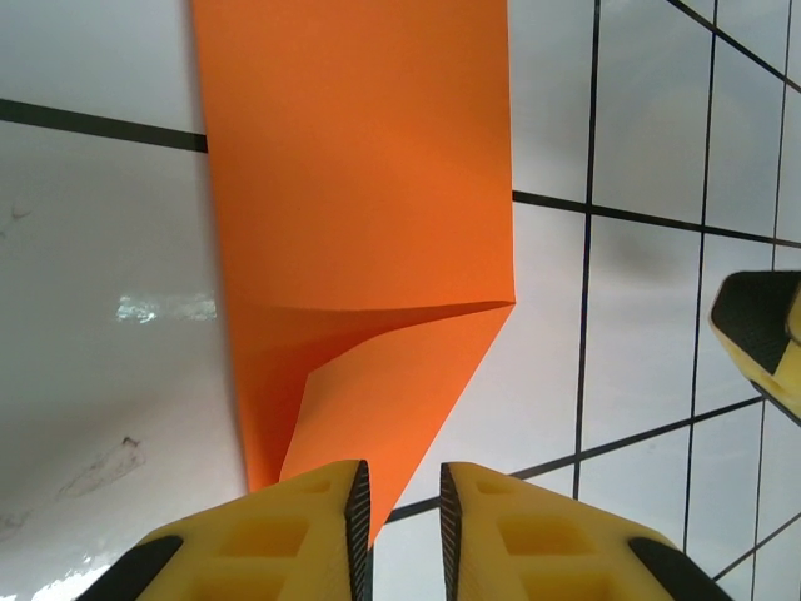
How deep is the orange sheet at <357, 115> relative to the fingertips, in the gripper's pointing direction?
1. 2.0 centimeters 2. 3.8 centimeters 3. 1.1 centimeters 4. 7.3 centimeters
4
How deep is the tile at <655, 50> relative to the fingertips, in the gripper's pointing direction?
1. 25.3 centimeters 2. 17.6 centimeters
2
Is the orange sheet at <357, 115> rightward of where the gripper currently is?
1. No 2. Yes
1
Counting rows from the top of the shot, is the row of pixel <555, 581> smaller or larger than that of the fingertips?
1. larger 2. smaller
1
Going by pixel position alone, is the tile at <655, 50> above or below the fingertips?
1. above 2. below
1
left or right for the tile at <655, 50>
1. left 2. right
2
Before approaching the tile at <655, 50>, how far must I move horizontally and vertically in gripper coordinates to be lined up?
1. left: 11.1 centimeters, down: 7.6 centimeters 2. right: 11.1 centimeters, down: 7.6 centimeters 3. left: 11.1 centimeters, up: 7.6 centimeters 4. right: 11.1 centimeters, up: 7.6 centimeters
4
